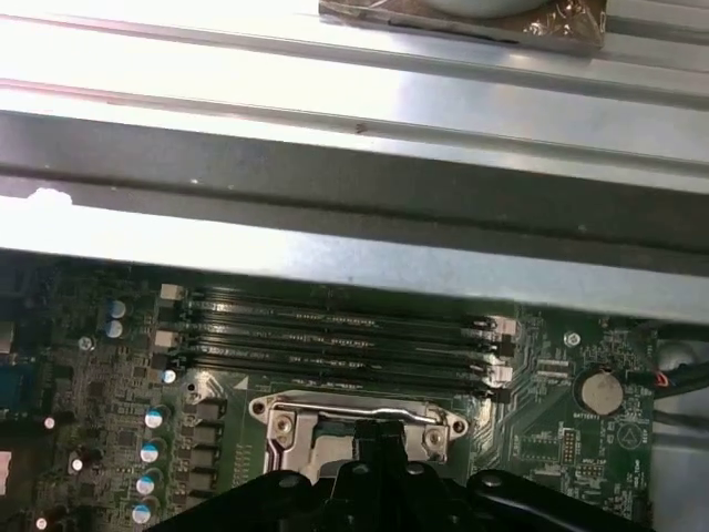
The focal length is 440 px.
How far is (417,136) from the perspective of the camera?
0.807 ft

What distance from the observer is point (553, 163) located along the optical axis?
0.250 meters

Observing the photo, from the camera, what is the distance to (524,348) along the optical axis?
21.1 centimetres

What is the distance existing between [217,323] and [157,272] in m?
0.036

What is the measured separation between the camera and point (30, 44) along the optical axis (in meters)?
0.234

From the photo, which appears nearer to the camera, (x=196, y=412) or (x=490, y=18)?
(x=196, y=412)

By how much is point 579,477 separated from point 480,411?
0.190 ft

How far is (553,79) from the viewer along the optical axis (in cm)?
25.1

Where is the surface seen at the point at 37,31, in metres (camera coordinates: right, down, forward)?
(-0.170, -0.129, 0.235)

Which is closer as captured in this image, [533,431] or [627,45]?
[533,431]

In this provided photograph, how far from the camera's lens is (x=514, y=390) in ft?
0.689

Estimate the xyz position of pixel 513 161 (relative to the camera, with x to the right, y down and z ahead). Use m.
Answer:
(0.092, -0.062, 0.249)

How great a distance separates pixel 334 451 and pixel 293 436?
2.0 cm

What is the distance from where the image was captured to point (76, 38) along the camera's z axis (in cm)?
23.6

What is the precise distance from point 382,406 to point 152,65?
21.6 cm

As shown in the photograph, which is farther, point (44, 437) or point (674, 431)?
point (674, 431)

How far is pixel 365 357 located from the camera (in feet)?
0.676
